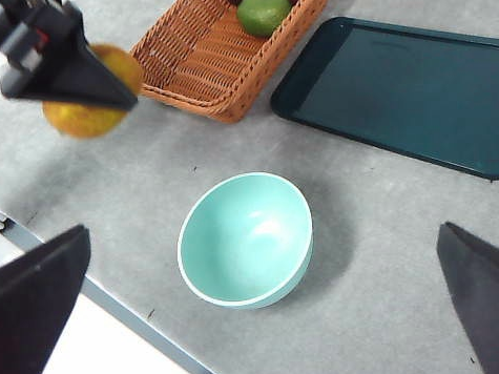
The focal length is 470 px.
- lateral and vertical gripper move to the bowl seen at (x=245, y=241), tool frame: Left: 0.018 m, then down: 0.193 m.
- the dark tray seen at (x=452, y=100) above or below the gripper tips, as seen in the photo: Above.
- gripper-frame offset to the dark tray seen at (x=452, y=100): Right: 0.188 m, then down: 0.077 m, then forward: 0.347 m.
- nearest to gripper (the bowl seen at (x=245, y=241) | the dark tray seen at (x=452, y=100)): The bowl.
